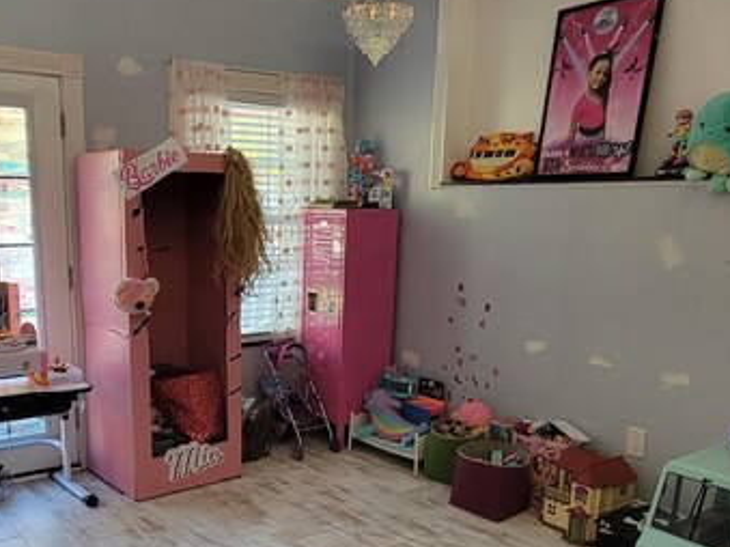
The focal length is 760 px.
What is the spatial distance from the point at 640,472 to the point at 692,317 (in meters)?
0.76

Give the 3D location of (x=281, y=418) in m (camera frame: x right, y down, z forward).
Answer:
(-0.51, 0.88, 4.48)

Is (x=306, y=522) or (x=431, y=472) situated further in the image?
(x=431, y=472)

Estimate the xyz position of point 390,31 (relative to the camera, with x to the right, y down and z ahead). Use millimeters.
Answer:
(84, -939, 3167)

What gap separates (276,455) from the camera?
14.2 feet

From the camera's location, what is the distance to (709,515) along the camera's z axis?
2.92 metres

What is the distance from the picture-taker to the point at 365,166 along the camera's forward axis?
15.0ft

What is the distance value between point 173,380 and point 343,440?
1.16 meters

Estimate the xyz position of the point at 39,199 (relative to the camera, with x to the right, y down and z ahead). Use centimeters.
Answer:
(-161, -37, 364)

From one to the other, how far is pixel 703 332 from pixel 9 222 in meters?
3.18

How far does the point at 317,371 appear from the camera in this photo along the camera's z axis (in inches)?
178

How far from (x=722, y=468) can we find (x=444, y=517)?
48.1 inches

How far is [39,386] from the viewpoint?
332 centimetres

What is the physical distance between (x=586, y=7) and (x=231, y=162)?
5.88ft

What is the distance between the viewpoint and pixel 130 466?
3.53 metres

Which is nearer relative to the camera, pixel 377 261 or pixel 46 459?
pixel 46 459

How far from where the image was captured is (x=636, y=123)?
3652 mm

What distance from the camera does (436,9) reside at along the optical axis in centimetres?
439

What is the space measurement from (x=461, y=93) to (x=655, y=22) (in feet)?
3.41

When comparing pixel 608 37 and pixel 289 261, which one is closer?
pixel 608 37

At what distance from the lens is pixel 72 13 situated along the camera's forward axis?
371 cm
